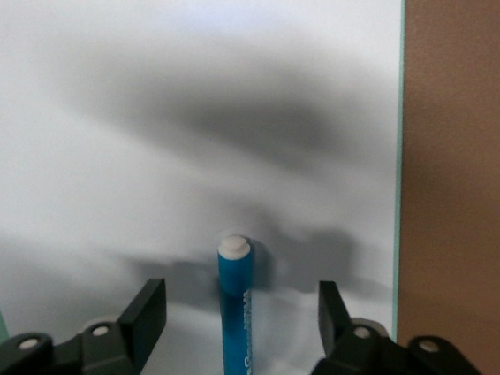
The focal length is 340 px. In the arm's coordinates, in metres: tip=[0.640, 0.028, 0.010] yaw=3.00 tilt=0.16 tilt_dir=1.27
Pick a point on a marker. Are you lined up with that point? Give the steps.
Marker: pixel (234, 311)
Spot straight below the gripper: (244, 295)
Error right in the image: about -0.005 m
Error up in the image: about -0.007 m
Image right, in the arm's axes = (cos(yaw), sin(yaw)) = (cos(3.00), sin(3.00)) = (-0.990, 0.141)
Image up, in the arm's axes = (-sin(yaw), cos(yaw)) = (-0.141, -0.990)
Move = error right * image right + error up * image up = -0.005 * (-0.990, 0.141) + (-0.007) * (-0.141, -0.990) = (0.006, 0.006) m
Target = tip + move = (0.640, 0.028) + (0.006, 0.006) = (0.646, 0.034) m
Distance to move = sqrt(0.006^2 + 0.006^2) = 0.008 m
Lined up (within 0.02 m)? 0.008 < 0.02, so yes
